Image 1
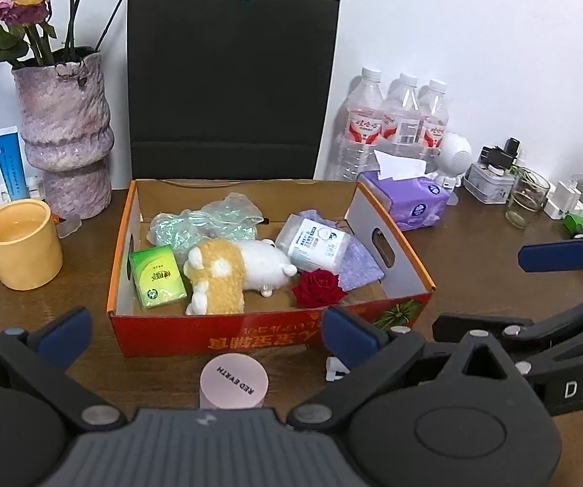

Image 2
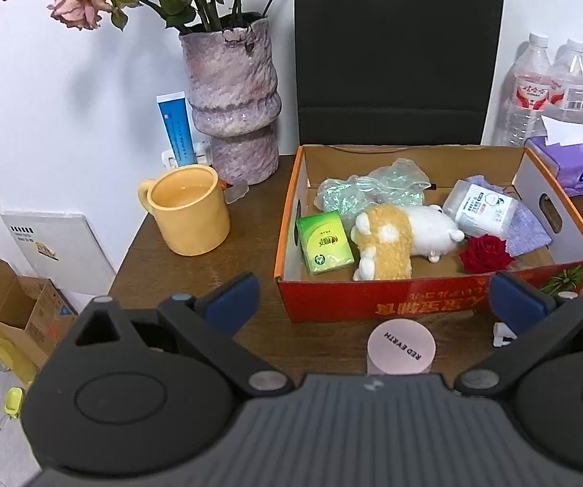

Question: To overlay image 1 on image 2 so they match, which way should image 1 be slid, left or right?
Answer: right

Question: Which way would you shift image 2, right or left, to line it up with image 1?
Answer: left

